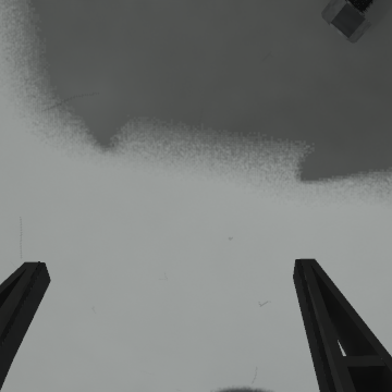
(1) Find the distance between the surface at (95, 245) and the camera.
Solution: About 153 mm.
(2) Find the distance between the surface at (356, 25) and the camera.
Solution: About 84 mm.
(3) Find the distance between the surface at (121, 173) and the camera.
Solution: About 133 mm.
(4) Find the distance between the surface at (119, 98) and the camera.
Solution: About 119 mm.
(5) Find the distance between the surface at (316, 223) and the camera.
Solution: About 122 mm.
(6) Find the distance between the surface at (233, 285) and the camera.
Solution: About 145 mm.
